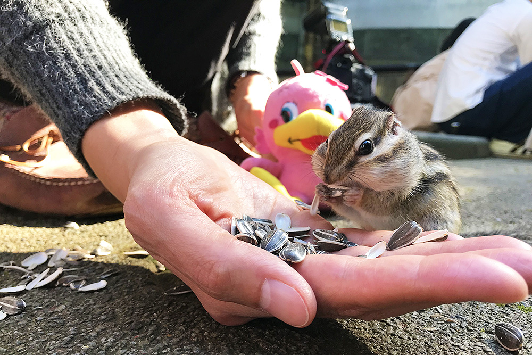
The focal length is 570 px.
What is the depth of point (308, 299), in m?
0.188
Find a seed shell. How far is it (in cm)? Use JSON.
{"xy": [405, 235], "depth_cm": 23.5}
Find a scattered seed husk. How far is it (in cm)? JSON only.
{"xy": [433, 237], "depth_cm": 23.1}
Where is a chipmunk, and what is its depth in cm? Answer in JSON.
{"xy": [385, 175], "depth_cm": 26.1}
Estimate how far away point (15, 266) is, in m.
0.281
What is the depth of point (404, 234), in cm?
23.5
